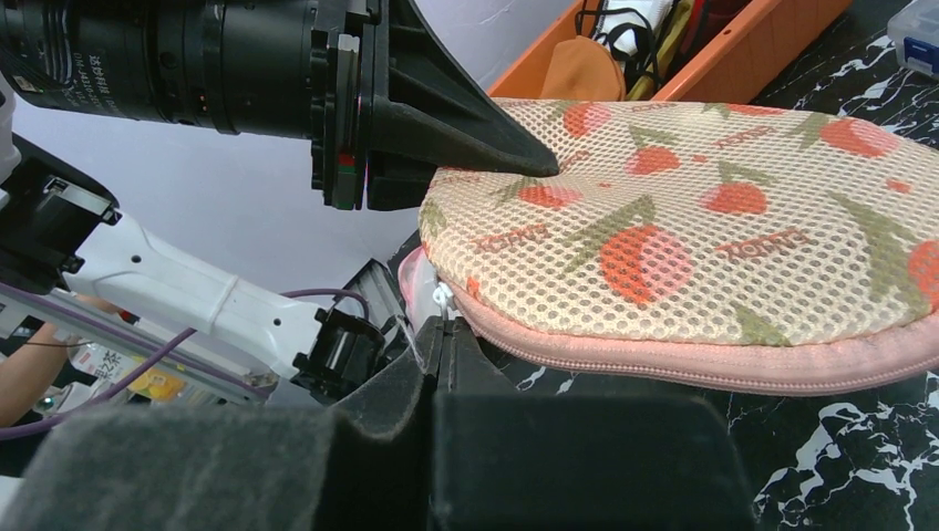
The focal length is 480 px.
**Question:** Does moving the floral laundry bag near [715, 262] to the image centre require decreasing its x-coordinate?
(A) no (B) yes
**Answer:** B

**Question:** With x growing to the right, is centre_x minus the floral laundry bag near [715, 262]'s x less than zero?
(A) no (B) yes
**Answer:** B

